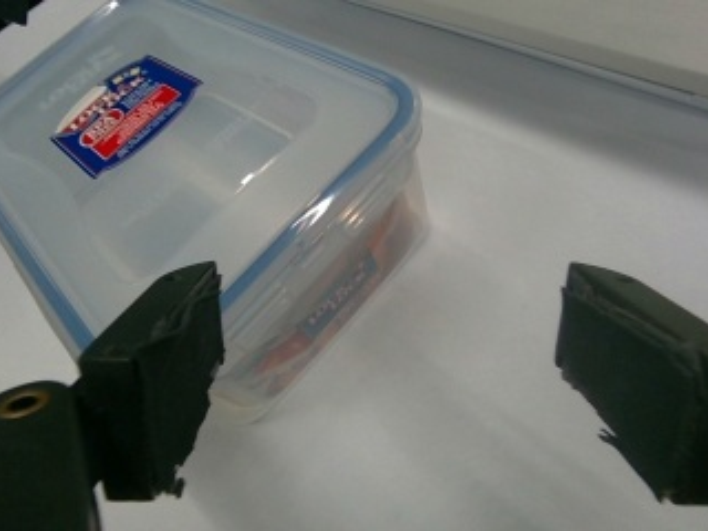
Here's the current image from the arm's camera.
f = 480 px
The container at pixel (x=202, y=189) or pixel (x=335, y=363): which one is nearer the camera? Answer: The container at pixel (x=202, y=189) is closer.
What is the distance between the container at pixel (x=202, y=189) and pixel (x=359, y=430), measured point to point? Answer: About 9.7 cm.
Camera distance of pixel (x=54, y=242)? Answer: Approximately 15.3 cm.
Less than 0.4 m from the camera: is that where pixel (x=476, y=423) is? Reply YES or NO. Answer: YES
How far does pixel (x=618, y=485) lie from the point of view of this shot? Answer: The camera is 14.1 cm from pixel (x=618, y=485).
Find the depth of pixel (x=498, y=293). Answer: Looks like 18.0 cm.
